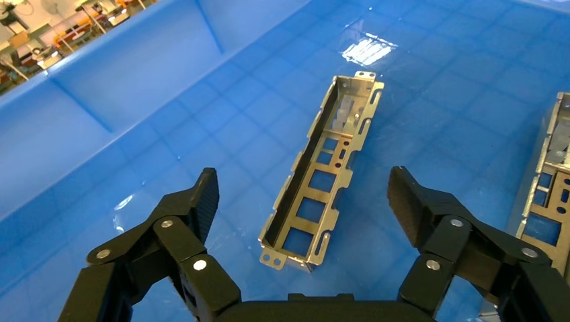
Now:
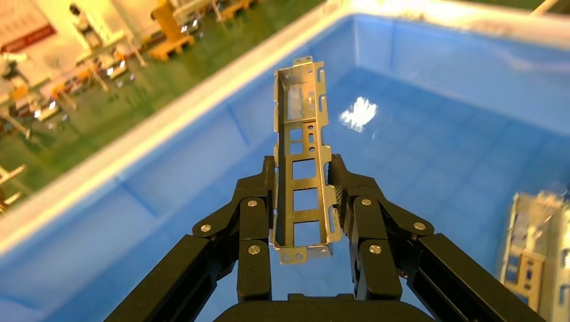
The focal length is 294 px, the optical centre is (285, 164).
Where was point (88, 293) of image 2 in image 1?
[34, 215]
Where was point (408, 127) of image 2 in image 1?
[421, 31]
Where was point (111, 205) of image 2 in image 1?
[46, 110]
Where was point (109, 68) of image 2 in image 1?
[111, 16]
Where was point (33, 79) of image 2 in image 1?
[32, 25]
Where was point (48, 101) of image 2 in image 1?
[49, 50]
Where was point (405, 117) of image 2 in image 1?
[418, 19]
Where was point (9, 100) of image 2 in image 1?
[9, 48]
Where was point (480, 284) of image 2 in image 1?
on the gripper
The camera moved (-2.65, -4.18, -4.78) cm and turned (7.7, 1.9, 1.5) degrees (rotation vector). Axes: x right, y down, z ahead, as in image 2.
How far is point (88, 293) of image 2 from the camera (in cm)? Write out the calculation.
Match in image 1: (34, 215)
Lens distortion: small
Without the rotation = (34, 215) rotated by (-7.7, -1.9, -1.5) degrees = (9, 266)
Shift in x = 9 - 88 = -79 px
Pixels from centre = 9 - 285 = -276 px
Depth = (focal length * move right - pixels from centre * move ahead) / shift = (294 * (-2.65) - (-276) * (-4.78)) / (-79) = (-779.1 - 1319.28) / (-79) = -2098.38 / (-79) = 26.6 cm
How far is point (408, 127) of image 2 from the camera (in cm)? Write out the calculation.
Match in image 1: (421, 31)
Lens distortion: small
Without the rotation = (421, 31) rotated by (-7.7, -1.9, -1.5) degrees = (400, 74)
Shift in y = 74 - 127 = -53 px
Pixels from centre = 74 - 164 = -90 px
Depth = (focal length * move down - pixels from centre * move ahead) / shift = (294 * (-4.18) - (-90) * (-4.78)) / (-53) = (-1228.92 - 430.2) / (-53) = -1659.12 / (-53) = 31.3 cm
